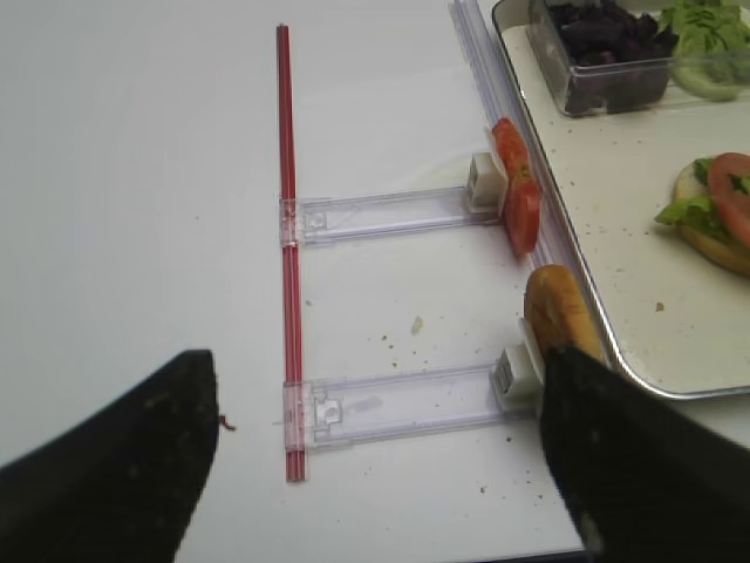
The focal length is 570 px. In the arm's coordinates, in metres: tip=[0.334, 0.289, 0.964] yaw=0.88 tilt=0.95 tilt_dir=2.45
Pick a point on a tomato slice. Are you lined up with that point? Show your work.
Tomato slice: pixel (730, 167)
Spot straight below the gripper: (378, 532)
Gap right in the image ≈ 0.234 m
Gap up in the image ≈ 0.209 m
Image right, in the arm's axes = (cos(yaw), sin(yaw)) = (cos(0.88), sin(0.88)) = (0.637, 0.771)
Image up, in the arm's axes = (-sin(yaw), cos(yaw)) = (-0.771, 0.637)
Move = gap right × image right + gap up × image up = 0.234 × (0.637, 0.771) + 0.209 × (-0.771, 0.637) = (-0.012, 0.314) m
Target = tip + move = (0.334, 0.289) + (-0.012, 0.314) = (0.322, 0.603) m
Distance to move = √((-0.012)² + 0.314²) = 0.314 m
Lined up (within 0.02 m)? 0.314 ≥ 0.02, so no
